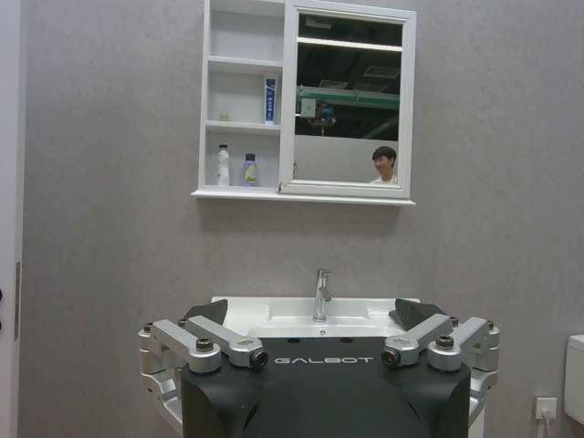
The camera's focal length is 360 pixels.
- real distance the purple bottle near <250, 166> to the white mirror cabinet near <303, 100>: 30 cm.
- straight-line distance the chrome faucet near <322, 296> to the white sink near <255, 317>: 25 cm.
